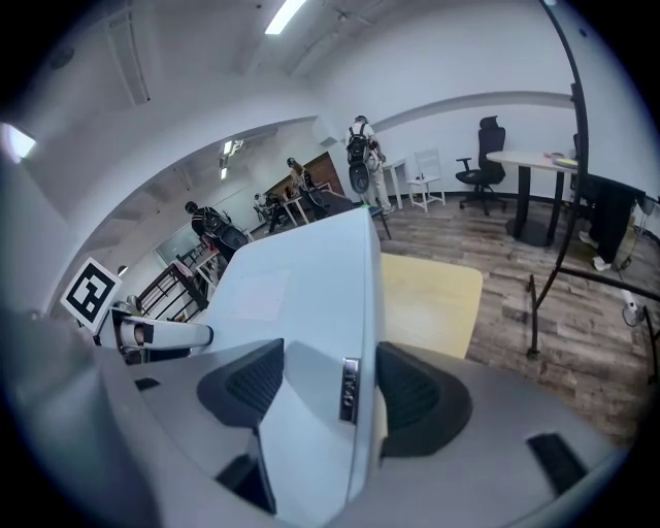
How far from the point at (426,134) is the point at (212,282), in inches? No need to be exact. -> 196in.
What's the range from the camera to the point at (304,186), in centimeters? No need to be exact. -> 326cm.
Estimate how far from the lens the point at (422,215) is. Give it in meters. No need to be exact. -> 2.05m.
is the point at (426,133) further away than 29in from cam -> Yes.
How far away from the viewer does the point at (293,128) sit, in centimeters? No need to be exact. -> 337cm.
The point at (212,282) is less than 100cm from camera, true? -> No.
